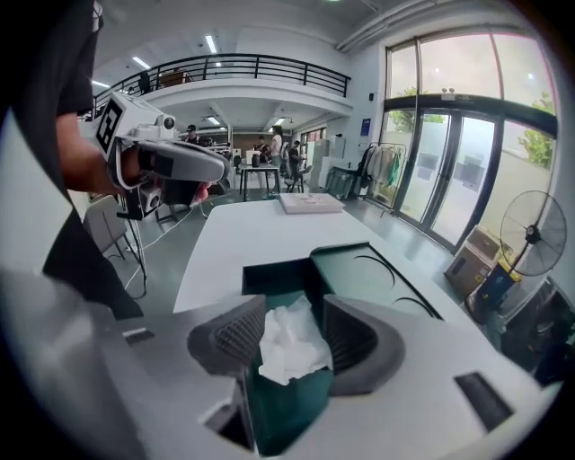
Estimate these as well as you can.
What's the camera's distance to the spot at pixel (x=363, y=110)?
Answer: 2632 millimeters
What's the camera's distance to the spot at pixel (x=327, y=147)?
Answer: 3950 millimeters
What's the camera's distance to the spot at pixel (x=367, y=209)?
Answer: 2899 millimeters
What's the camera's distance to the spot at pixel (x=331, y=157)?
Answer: 3739 millimeters
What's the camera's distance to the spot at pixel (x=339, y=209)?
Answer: 608 millimeters
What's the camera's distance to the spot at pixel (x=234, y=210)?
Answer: 528 millimeters
